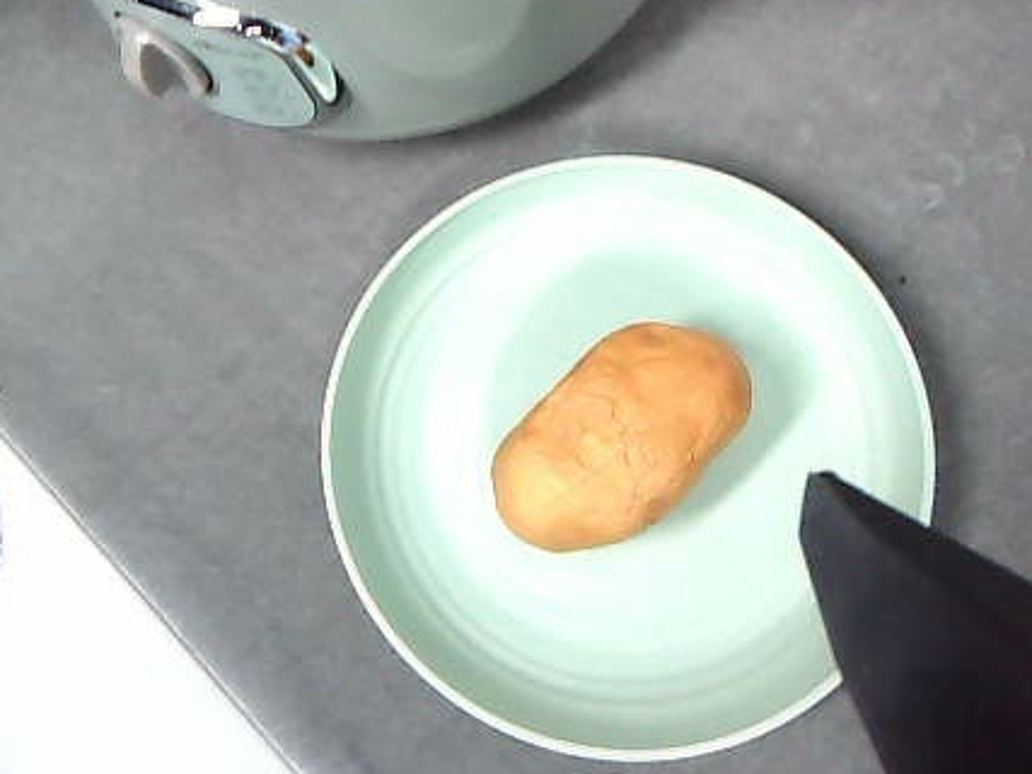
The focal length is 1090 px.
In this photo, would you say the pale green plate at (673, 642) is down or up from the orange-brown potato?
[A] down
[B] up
[A]
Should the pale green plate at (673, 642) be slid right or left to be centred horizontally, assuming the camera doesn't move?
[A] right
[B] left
[B]
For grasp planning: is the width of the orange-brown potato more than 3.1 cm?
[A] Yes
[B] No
[A]
